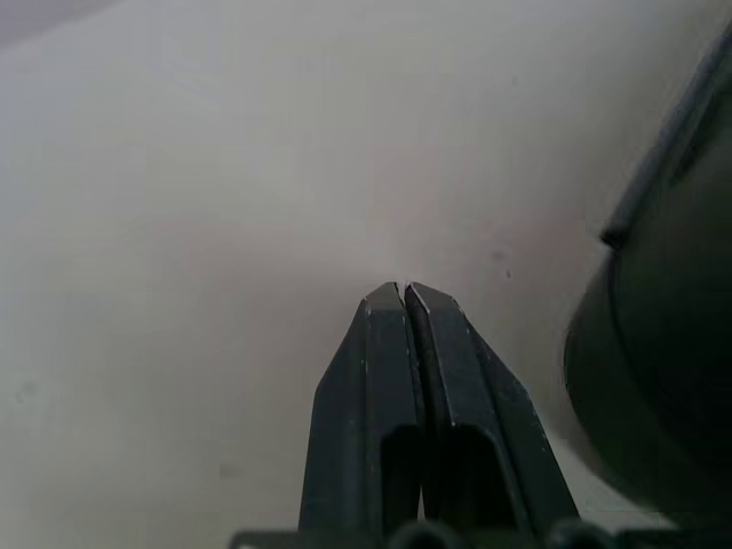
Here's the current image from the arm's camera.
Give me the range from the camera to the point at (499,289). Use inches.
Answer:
~4.1in
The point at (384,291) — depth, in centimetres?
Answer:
~8.5cm
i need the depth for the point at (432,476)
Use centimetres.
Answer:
~6.5cm
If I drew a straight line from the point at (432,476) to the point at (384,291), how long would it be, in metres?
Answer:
~0.033m
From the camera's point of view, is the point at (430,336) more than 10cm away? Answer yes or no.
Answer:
No
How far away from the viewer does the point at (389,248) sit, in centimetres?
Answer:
~11.0cm
